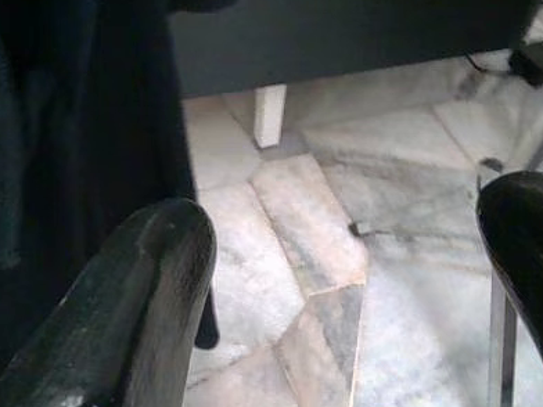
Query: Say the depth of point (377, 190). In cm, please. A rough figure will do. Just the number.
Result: 101
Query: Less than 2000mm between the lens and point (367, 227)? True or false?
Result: true
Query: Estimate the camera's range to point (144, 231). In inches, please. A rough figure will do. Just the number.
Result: 3
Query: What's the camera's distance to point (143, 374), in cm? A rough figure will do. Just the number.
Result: 6
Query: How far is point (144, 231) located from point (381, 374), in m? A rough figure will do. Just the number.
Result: 0.76
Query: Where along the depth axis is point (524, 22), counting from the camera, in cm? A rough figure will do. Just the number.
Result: 92
